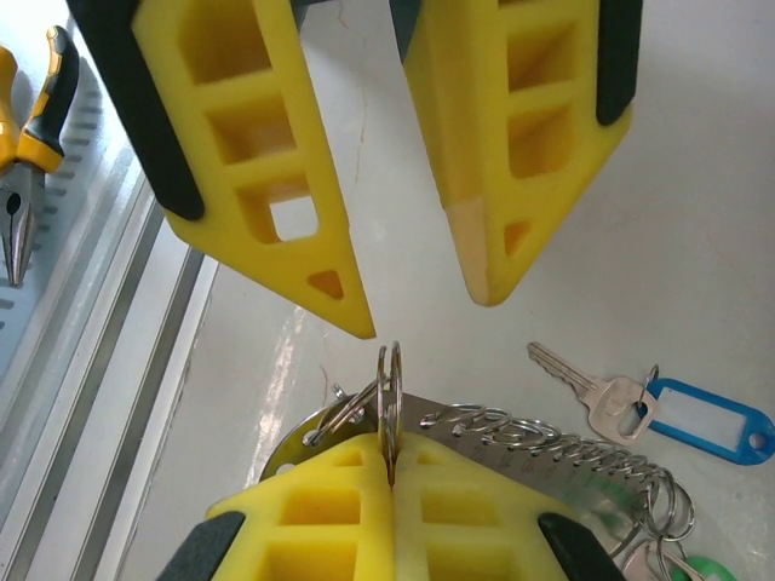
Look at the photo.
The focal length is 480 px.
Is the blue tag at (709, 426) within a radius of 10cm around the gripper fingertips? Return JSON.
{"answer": false}
